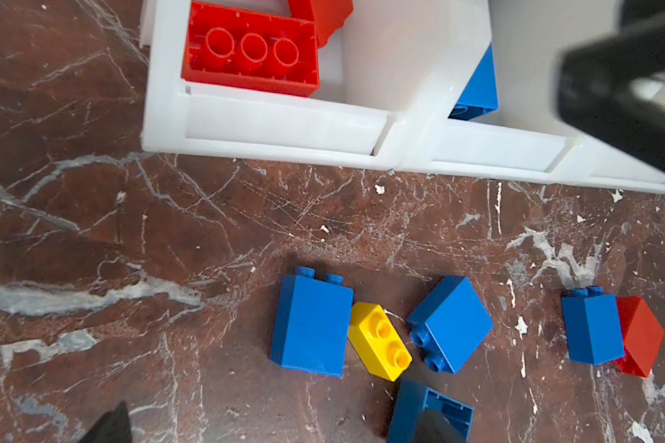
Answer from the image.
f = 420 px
**If the arm adds an item to the right end of the row formed by the yellow brick at (x=375, y=341) and the blue brick at (x=588, y=307), which one does it go next to, the blue brick at (x=588, y=307) or the yellow brick at (x=375, y=341)?**
the blue brick

**After swapping the blue brick at (x=588, y=307) with the blue lego at (x=450, y=323), is the blue lego at (x=450, y=323) on the right or left side of the blue brick at (x=588, y=307), as seen by the camera?**
right

**Suppose a robot must pull the blue lego at (x=450, y=323), not push it, so it ends up further off-centre in the image. Which side of the blue lego at (x=450, y=323) should the gripper hold, left or right?**
right

